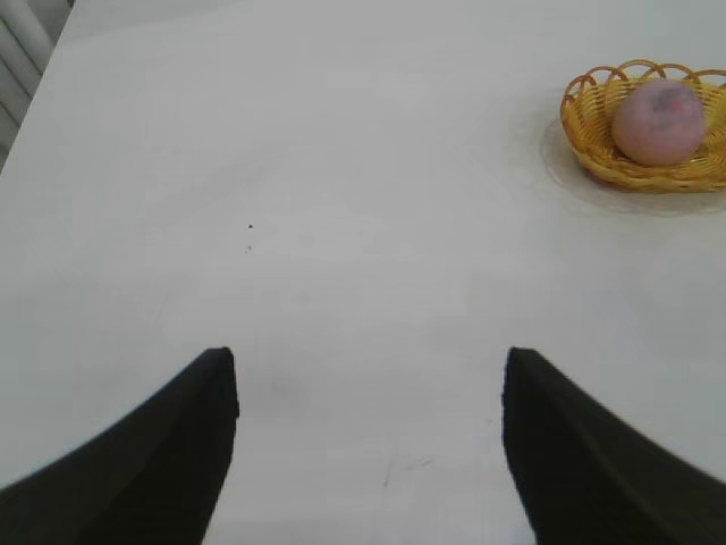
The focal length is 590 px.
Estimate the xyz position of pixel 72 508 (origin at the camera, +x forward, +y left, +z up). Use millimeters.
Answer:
(67, 34, -28)

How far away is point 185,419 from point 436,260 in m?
0.284

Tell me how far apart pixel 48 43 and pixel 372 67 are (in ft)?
1.023

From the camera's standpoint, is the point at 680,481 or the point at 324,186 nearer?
the point at 680,481

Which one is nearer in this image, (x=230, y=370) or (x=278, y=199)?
(x=230, y=370)

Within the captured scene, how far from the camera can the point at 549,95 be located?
461 millimetres

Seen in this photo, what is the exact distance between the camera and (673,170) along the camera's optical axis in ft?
1.263

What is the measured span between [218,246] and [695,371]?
0.288 m

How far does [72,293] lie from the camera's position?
357 mm

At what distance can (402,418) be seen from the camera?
1.013 ft

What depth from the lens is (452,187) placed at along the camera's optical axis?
0.405 metres

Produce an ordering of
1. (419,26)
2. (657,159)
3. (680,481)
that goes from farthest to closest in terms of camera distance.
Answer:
(419,26)
(657,159)
(680,481)

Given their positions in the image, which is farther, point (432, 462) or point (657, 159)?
point (657, 159)

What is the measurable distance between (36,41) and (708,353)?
591 mm

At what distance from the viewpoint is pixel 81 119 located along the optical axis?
1.481ft

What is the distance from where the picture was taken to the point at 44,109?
461 millimetres

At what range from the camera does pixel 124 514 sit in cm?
7.1

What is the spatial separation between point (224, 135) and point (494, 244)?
8.47 inches

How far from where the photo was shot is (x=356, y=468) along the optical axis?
294 mm

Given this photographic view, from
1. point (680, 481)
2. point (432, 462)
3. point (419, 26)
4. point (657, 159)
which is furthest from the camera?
point (419, 26)

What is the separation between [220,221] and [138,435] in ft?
1.033

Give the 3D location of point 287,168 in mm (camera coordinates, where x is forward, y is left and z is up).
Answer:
(417, 59, 63)

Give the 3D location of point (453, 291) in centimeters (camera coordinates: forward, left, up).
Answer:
(35.4, -5.0, -2.0)
